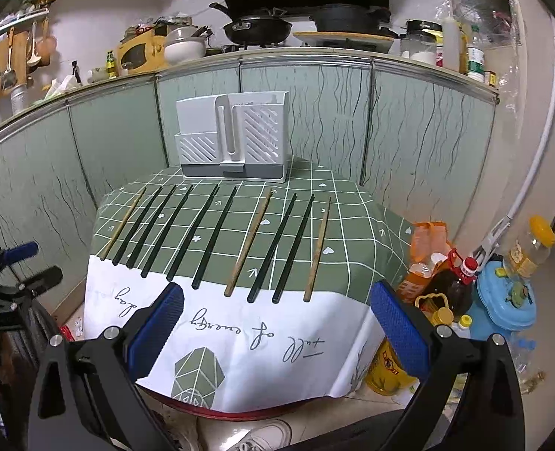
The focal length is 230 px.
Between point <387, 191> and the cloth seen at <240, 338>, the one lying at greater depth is point <387, 191>.
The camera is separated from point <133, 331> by 7 cm.
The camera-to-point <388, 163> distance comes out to 67 cm.
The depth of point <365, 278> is 29 cm.
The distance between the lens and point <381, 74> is 51 cm.
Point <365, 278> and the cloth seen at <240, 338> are 18 cm apart.
